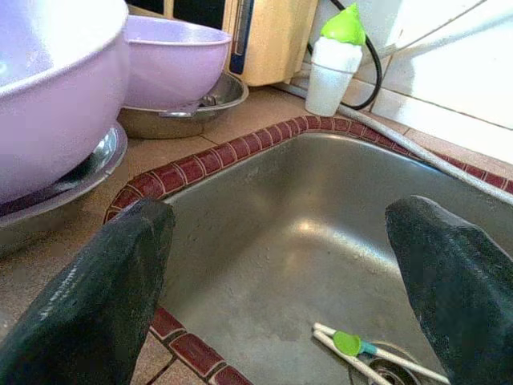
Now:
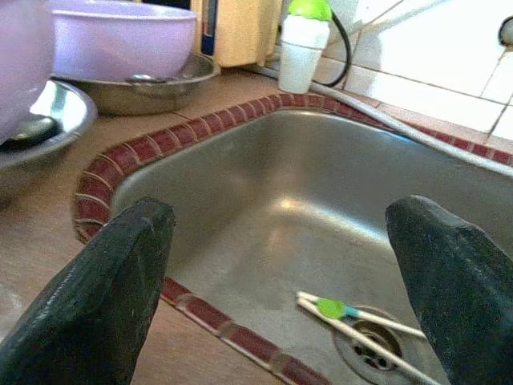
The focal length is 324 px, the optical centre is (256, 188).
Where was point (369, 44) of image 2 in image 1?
[401, 68]
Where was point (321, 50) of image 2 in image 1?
[351, 74]
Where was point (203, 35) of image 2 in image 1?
[234, 54]
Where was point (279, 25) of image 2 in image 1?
[309, 43]
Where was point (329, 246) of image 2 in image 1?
[348, 274]
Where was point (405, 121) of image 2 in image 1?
[435, 151]
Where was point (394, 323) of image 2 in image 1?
[412, 364]
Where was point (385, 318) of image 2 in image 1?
[404, 357]
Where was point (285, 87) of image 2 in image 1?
[313, 109]
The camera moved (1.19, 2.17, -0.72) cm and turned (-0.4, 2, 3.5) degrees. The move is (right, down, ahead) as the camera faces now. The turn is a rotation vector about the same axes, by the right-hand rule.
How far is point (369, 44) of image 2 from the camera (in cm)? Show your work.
Same point in image 1: (401, 68)
Lens distortion: small
With the camera's turn undone = (401, 68) rotated by (0.4, -2, -3.5) degrees = (380, 59)
Parallax in y = 59 − 44 = 15 px
Pixels from centre = 59 − 188 = -129 px
Depth = (focal length × move down − pixels from centre × move ahead) / parallax = (324 × 2.17 − (-129) × (-0.72)) / 15 = (703.08 − 92.88) / 15 = 610.2 / 15 = 40.7 cm
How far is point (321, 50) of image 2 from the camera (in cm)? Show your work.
Same point in image 1: (351, 74)
Lens distortion: small
With the camera's turn undone = (351, 74) rotated by (0.4, -2, -3.5) degrees = (332, 67)
Parallax in y = 67 − 50 = 17 px
Pixels from centre = 67 − 188 = -121 px
Depth = (focal length × move down − pixels from centre × move ahead) / parallax = (324 × 2.17 − (-121) × (-0.72)) / 17 = (703.08 − 87.12) / 17 = 615.96 / 17 = 36.2 cm
